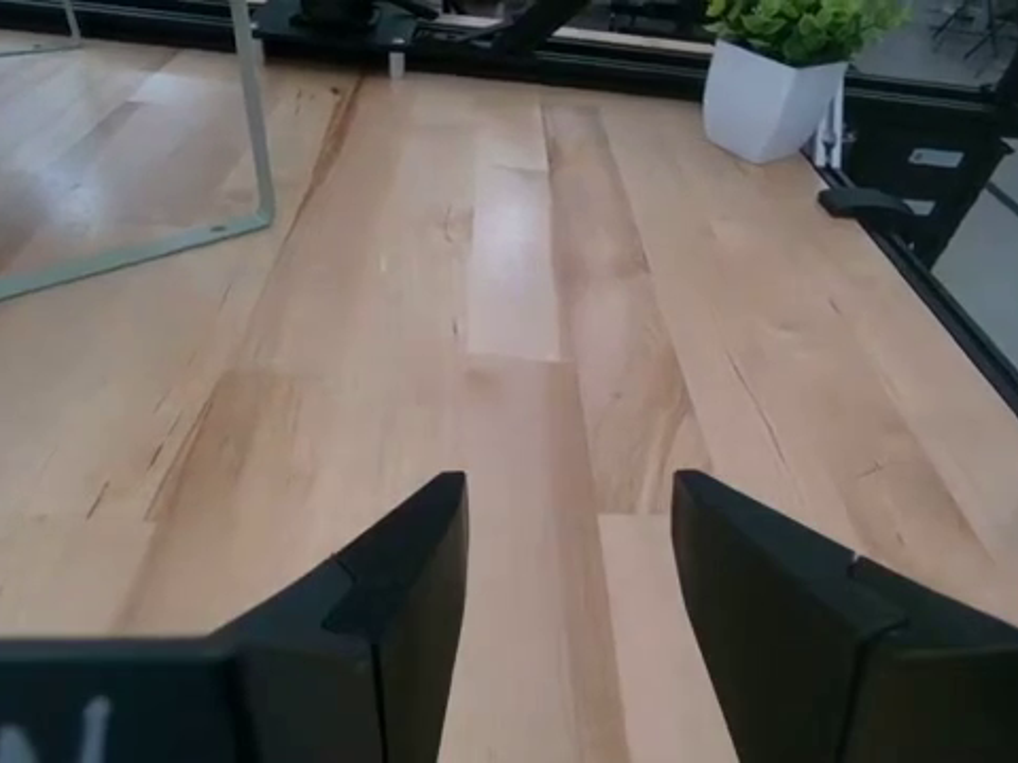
If we cropped this photo down to only its right half, would the white pot @ <768, 98> still be in it?
Answer:
yes
Which side should I shove the potted plant @ <787, 45> from, right or left, so it slides out of the frame across the more distant side edge?
Answer:
right
